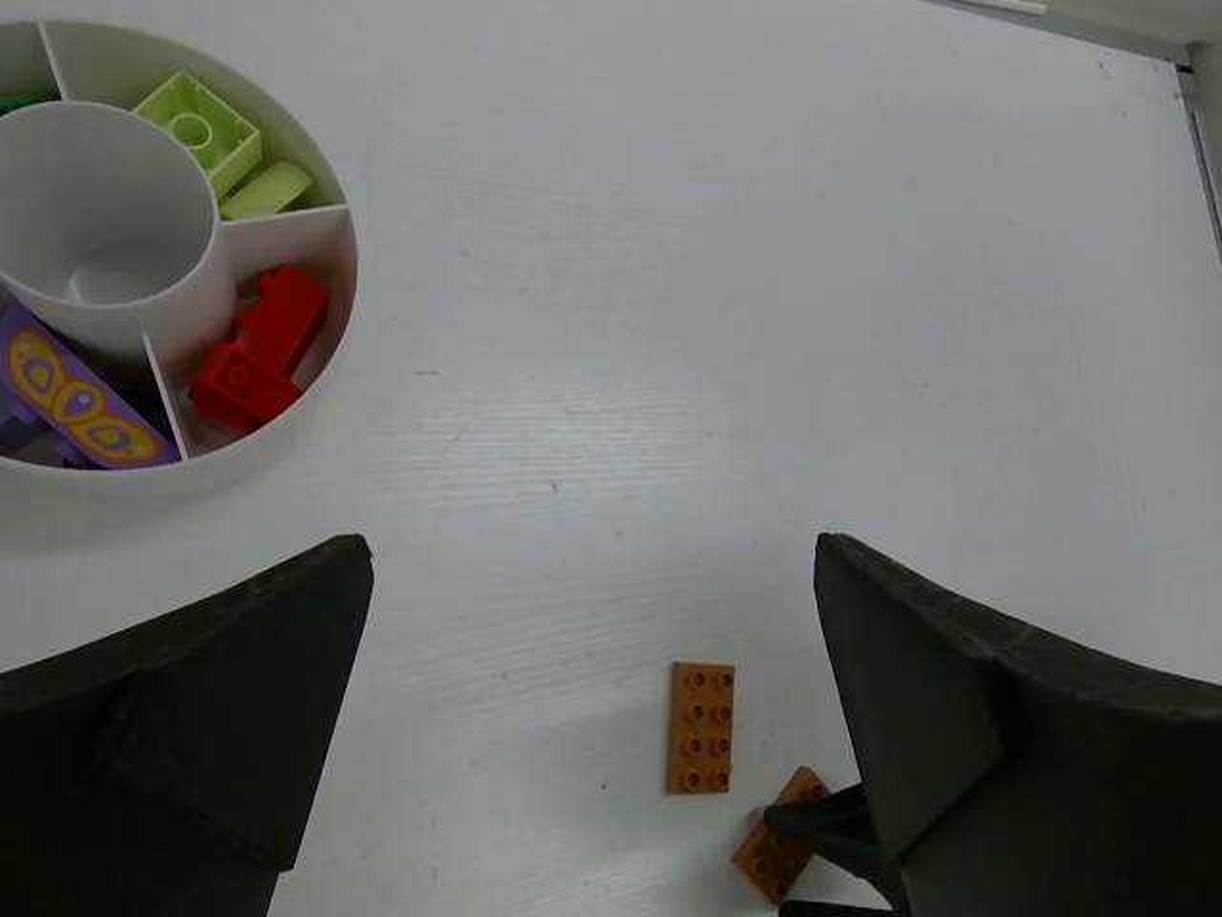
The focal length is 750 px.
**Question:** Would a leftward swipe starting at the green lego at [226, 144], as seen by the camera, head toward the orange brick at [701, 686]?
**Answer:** no

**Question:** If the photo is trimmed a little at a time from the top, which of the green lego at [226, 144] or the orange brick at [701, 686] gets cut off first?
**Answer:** the green lego

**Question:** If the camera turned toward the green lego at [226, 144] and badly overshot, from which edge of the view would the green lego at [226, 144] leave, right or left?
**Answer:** right

